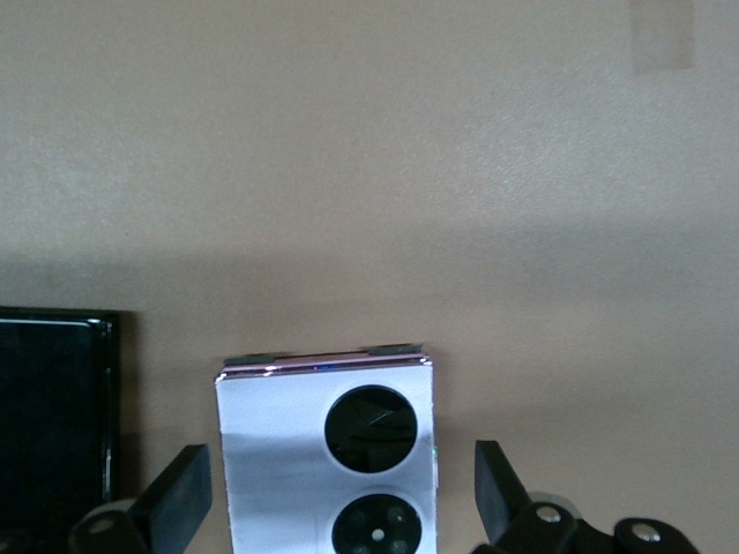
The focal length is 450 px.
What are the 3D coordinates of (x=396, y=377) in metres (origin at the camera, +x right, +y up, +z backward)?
(0.008, -0.033, -0.153)

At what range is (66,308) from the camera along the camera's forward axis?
0.153 meters

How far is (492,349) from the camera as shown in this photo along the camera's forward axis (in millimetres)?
169

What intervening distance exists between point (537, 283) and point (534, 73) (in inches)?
2.98

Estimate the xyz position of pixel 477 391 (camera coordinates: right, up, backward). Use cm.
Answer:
(4.0, -4.2, -17.1)

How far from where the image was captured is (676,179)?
168 mm

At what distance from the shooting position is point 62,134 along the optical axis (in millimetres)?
147

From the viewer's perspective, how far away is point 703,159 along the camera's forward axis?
0.551 feet

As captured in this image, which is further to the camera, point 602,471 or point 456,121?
point 602,471

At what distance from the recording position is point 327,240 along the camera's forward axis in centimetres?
15.9

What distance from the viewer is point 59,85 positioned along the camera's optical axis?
0.475 ft

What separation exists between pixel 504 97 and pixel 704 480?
0.575 feet

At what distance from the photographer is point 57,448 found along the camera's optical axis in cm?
14.9

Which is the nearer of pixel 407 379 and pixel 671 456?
pixel 407 379

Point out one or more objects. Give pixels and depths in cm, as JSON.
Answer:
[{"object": "long black slab", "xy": [57, 428], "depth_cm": 14.9}, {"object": "lilac-white phone", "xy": [326, 456], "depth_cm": 15.4}]

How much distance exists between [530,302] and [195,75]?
0.143m

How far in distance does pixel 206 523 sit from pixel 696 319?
20.7cm
